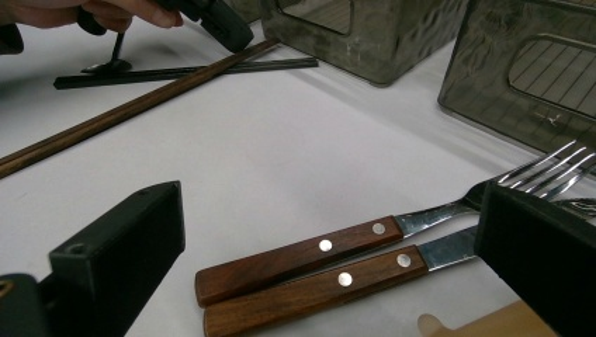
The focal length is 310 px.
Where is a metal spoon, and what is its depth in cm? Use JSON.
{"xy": [117, 66], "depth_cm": 28.3}
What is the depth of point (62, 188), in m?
0.194
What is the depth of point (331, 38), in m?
0.238
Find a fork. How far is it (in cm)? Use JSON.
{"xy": [232, 278], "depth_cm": 13.3}
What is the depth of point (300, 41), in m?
0.266
